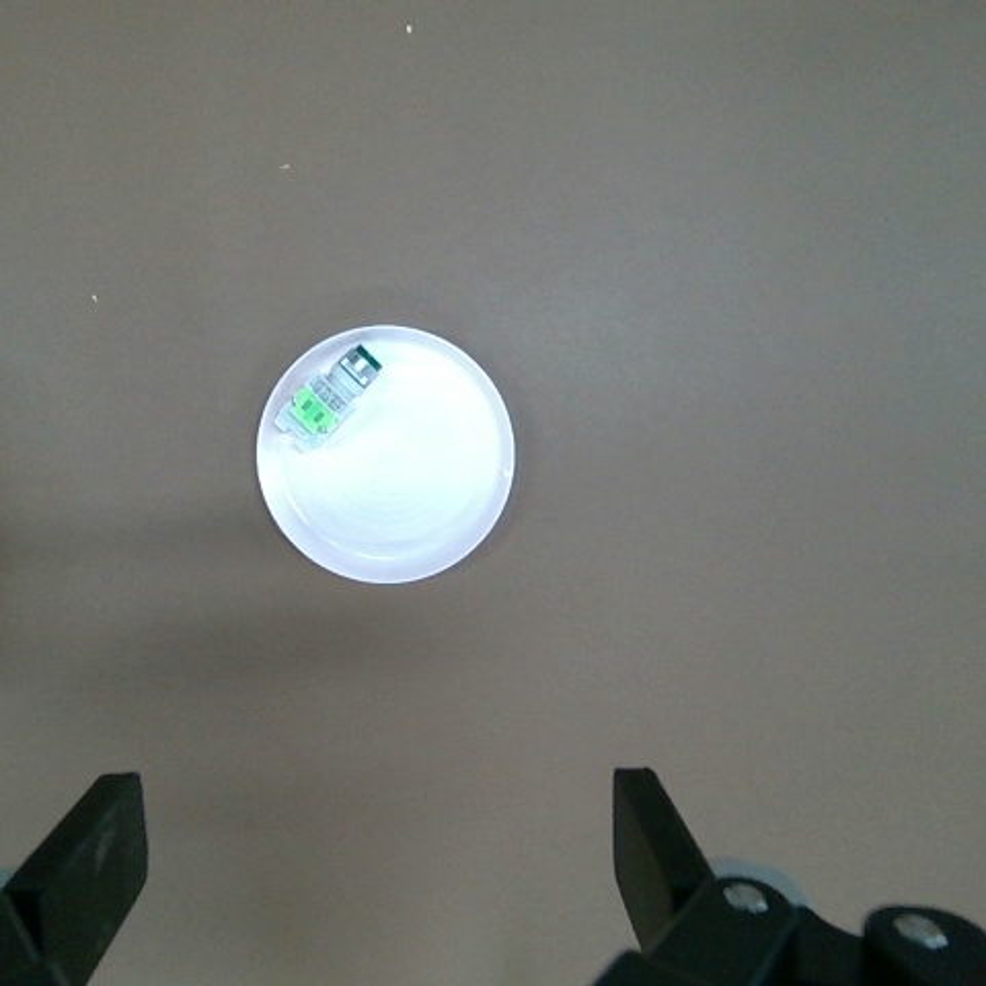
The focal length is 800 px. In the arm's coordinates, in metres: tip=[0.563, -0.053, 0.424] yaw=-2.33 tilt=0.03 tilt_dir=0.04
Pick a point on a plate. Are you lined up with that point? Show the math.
Plate: at (401, 491)
Going straight down, the gripper lands at: (424, 522)
Gap right in the image ≈ -0.016 m
Gap up in the image ≈ 0.022 m
Image right, in the arm's axes = (cos(yaw), sin(yaw)) = (cos(-2.33), sin(-2.33)) = (-0.688, -0.725)
Image up, in the arm's axes = (-sin(yaw), cos(yaw)) = (0.725, -0.688)
Move = gap right × image right + gap up × image up = -0.016 × (-0.688, -0.725) + 0.022 × (0.725, -0.688) = (0.027, -0.004) m
Target = tip + move = (0.563, -0.053) + (0.027, -0.004) = (0.590, -0.057) m
Distance to move = √(0.027² + (-0.004)²) = 0.027 m
Lined up (within 0.02 m)? 0.027 ≥ 0.02, so no
